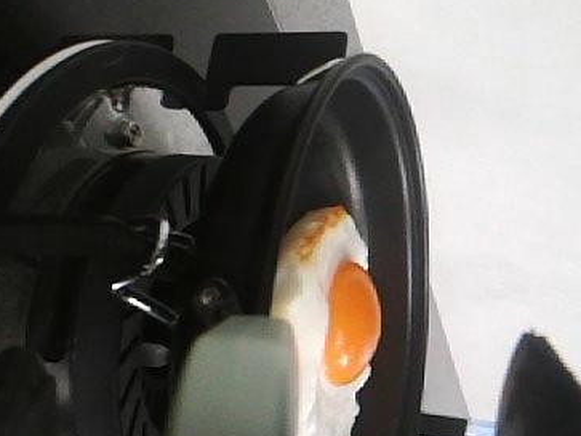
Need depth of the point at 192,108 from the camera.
Roughly 278 mm
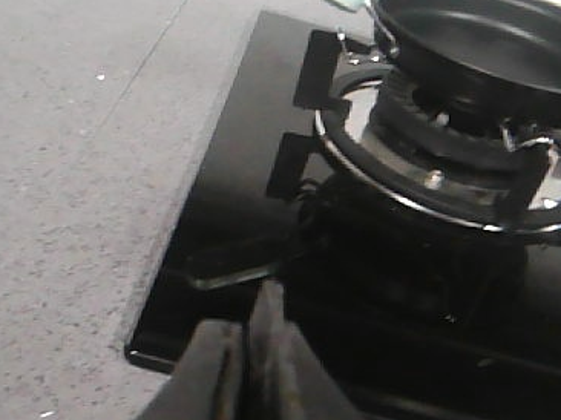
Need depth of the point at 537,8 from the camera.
Roughly 503 mm
